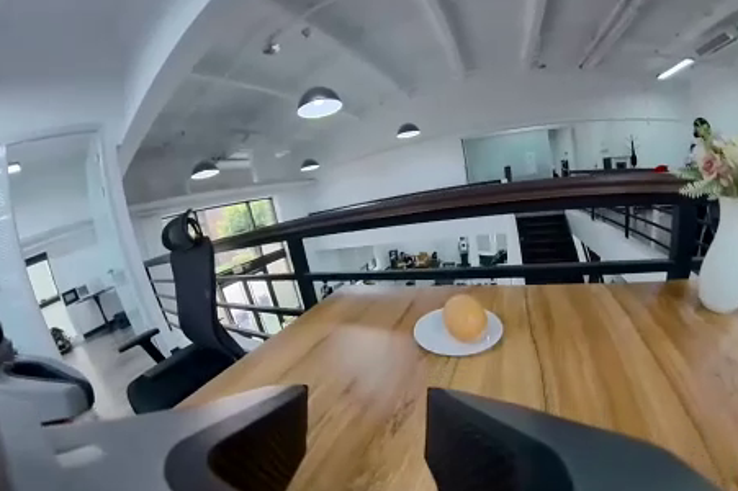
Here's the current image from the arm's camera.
- depth to the food (centimeters): 38.0
- the food grip opening (centimeters): 7.8
